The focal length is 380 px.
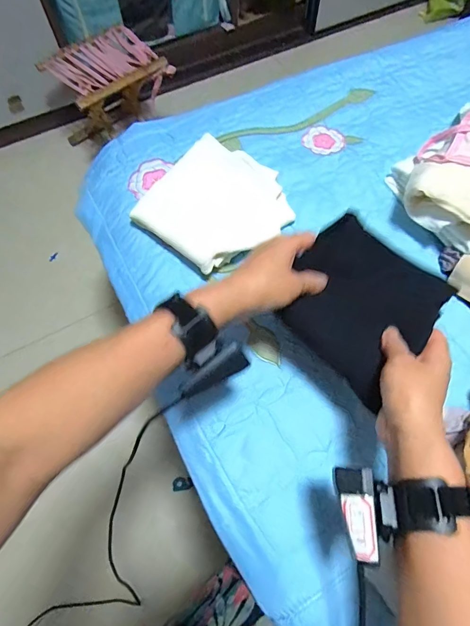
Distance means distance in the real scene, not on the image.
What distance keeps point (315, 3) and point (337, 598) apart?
191.2 centimetres

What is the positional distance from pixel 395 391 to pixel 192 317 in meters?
0.18

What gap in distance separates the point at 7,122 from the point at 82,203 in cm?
94.2

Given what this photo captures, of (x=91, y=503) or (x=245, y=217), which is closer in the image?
(x=245, y=217)

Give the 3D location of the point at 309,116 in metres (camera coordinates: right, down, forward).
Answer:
(0.134, -0.352, 0.675)

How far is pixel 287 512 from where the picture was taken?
1.311 ft

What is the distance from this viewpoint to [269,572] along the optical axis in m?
0.38

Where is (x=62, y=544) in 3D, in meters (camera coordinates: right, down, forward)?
(-0.386, 0.518, 0.843)

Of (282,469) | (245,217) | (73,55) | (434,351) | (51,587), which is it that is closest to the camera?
(434,351)

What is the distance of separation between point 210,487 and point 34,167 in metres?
1.52

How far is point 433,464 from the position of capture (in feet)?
0.93

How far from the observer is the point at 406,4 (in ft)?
5.44

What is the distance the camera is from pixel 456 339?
1.601ft

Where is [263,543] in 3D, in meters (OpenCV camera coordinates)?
(0.029, 0.239, 0.389)

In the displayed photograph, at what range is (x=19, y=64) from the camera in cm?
116.3

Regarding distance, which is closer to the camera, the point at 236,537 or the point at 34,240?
the point at 236,537

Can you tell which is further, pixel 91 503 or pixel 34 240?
pixel 34 240

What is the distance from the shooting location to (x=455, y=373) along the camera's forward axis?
0.47m

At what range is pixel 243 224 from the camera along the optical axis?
1.743ft

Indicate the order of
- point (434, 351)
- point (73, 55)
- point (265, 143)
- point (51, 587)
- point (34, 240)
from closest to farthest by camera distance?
point (434, 351) < point (265, 143) < point (51, 587) < point (73, 55) < point (34, 240)

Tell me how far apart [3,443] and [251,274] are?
239 mm

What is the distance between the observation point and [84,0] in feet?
3.98

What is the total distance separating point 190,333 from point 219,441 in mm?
174
